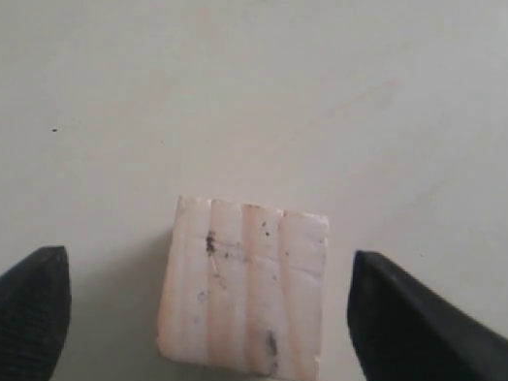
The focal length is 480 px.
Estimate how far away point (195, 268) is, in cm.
14.9
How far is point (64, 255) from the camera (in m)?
0.116
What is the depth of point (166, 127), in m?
0.213
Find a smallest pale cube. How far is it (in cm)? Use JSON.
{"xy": [240, 306], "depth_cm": 14.6}
